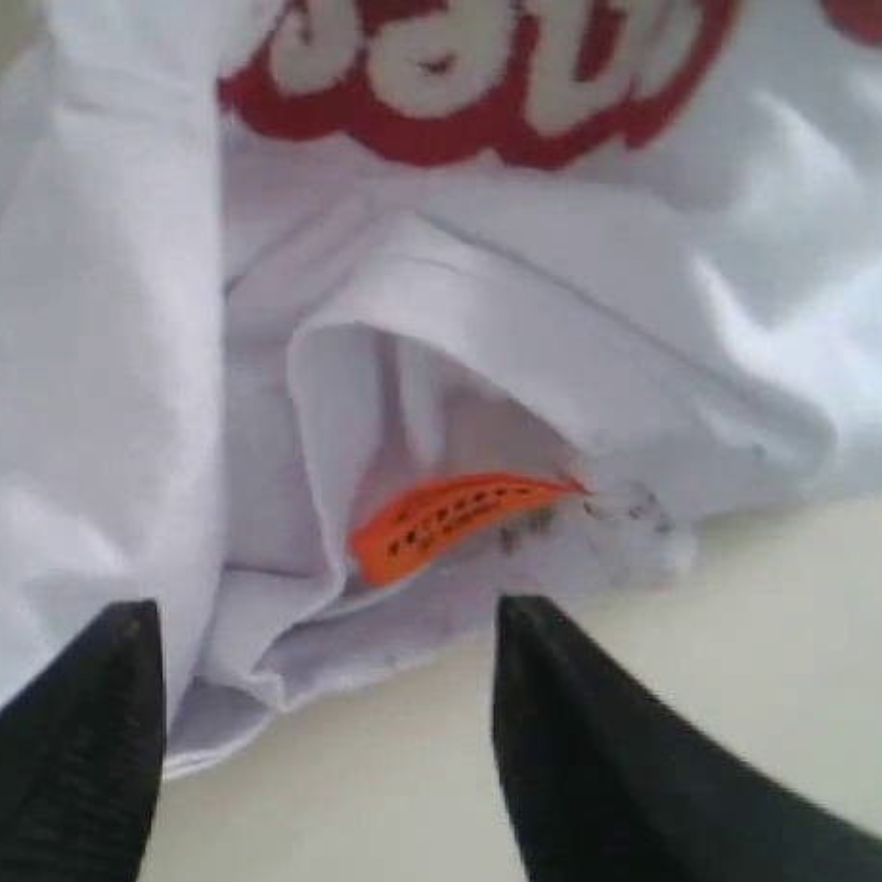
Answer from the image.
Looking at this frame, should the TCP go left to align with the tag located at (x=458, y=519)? no
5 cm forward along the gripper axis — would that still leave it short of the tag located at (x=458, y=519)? yes
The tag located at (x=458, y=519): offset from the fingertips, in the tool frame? right: 3.1 cm, then down: 2.9 cm, then forward: 9.9 cm
